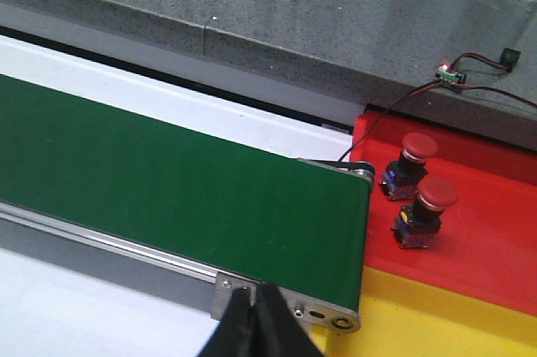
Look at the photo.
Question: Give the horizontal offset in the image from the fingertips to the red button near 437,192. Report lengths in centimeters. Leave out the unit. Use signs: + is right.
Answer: +17.1

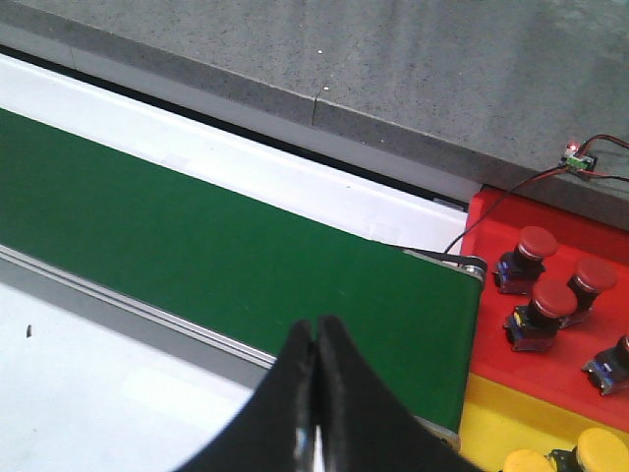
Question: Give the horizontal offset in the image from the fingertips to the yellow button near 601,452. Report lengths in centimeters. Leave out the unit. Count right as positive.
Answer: +20.1

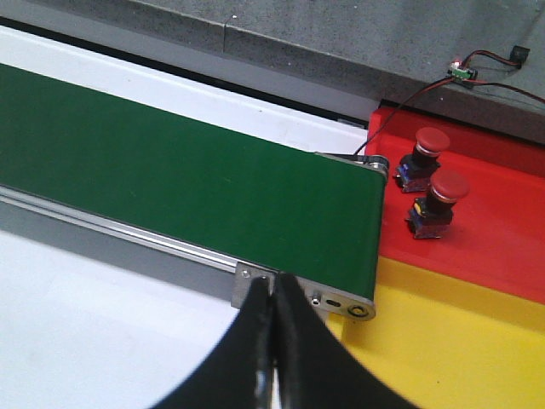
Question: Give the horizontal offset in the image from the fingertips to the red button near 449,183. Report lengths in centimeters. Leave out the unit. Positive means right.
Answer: +17.2

